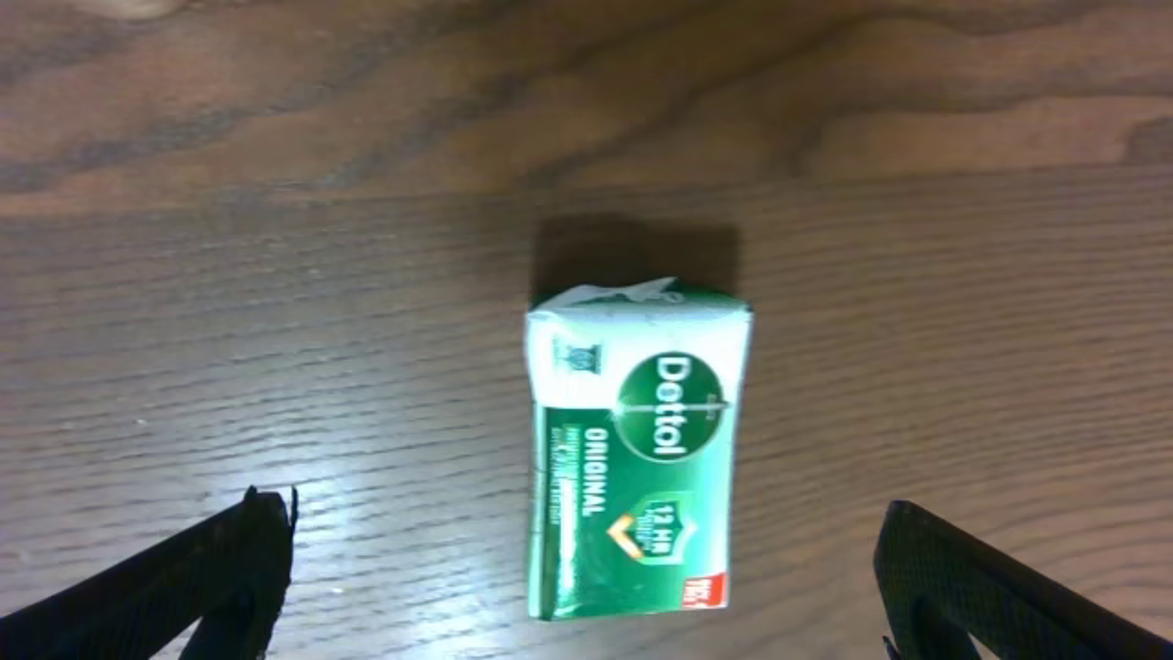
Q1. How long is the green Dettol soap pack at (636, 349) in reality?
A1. Around 87 millimeters, longest side.

